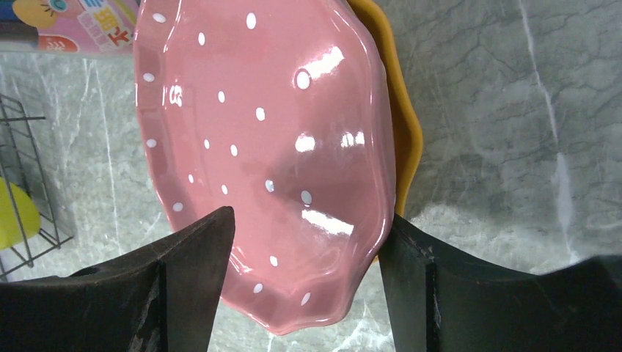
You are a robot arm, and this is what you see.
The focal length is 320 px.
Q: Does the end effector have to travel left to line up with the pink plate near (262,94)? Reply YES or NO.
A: YES
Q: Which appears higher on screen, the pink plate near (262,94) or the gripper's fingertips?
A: the pink plate near (262,94)
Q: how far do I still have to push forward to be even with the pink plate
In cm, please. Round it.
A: 5 cm
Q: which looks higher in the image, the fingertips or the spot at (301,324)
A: the fingertips
